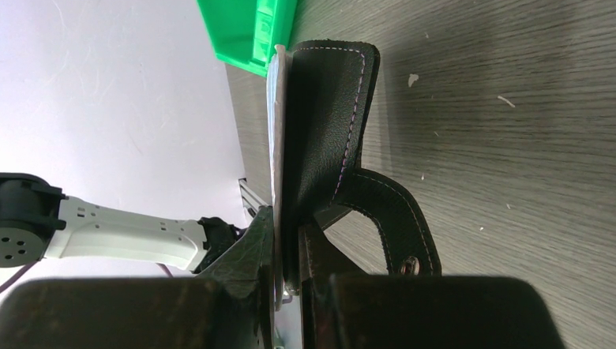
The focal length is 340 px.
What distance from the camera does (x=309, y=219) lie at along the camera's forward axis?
0.122 meters

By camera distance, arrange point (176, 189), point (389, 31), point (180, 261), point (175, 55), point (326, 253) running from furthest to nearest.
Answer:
point (176, 189) > point (175, 55) > point (180, 261) > point (389, 31) > point (326, 253)

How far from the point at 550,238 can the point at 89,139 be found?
0.800 metres

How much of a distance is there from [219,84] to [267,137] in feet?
1.032

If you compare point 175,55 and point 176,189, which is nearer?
point 175,55

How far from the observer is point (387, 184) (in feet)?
0.411

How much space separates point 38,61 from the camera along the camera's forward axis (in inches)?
25.43

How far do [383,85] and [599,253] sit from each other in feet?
0.505

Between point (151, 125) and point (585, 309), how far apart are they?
2.556 feet

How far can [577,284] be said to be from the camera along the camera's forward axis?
14.9cm

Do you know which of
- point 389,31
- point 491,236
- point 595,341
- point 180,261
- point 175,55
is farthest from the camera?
point 175,55

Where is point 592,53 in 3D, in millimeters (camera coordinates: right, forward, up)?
(102, 126, 44)

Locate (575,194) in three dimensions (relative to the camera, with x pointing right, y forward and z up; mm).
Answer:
(109, 141, -8)

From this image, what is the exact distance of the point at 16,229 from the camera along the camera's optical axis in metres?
0.335

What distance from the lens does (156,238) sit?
1.496 ft

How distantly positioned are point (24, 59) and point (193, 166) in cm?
38.2

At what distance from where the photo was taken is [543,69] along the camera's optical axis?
0.142 metres

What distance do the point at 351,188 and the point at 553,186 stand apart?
9.3 centimetres

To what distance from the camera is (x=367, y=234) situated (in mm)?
312

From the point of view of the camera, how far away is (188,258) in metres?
0.493

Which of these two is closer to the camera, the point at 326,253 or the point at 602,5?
the point at 326,253

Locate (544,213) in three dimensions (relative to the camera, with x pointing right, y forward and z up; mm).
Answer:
(106, 155, -18)

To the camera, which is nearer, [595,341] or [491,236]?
[595,341]
